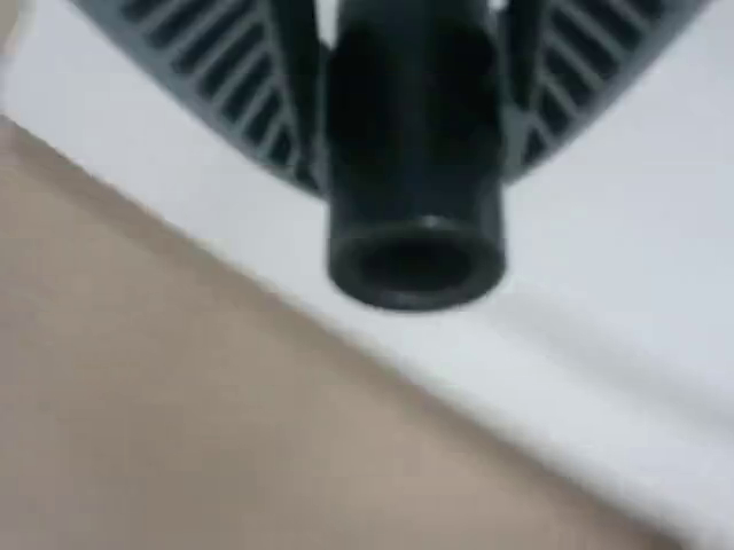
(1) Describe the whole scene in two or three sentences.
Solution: A dark, hollow cylinder hangs into view from the top of the photo, with a dark ribbed gripper finger on either side of it. Behind it is a blurry white surface whose edge runs diagonally, with a plain brownish area at the lower left.
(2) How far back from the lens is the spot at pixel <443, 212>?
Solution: 3 inches
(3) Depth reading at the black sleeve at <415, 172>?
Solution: 3 inches
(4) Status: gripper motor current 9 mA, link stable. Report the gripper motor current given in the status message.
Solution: The gripper motor current is 9 mA.
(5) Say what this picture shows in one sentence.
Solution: A close-up view shows a dark tube-like object between two ribbed gripper fingers, above a blurred white and brownish background.
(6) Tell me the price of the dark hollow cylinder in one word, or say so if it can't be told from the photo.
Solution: Unknown
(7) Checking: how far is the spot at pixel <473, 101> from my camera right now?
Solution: 3 inches
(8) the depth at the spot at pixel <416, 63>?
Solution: 3 inches
